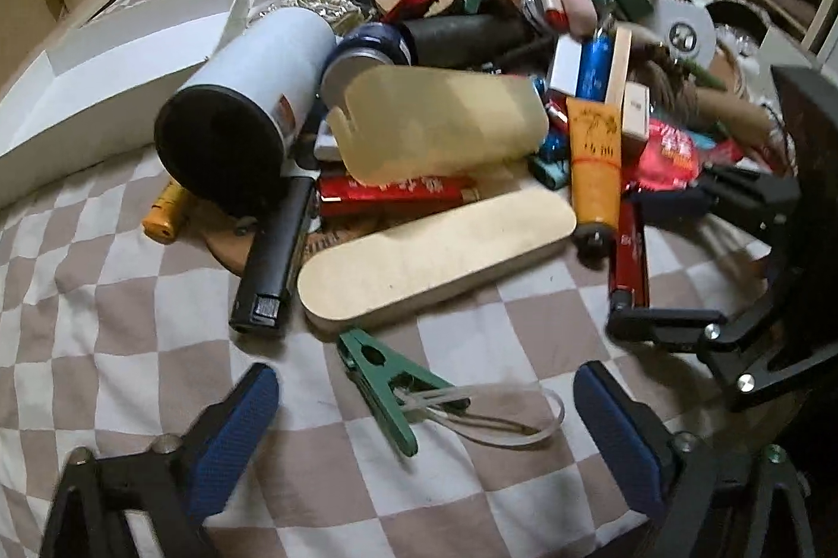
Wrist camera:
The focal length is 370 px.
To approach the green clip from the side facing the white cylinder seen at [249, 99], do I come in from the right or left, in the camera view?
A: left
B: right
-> A
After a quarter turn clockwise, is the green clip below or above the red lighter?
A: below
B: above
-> B
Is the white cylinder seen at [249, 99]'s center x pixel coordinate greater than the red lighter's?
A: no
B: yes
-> A
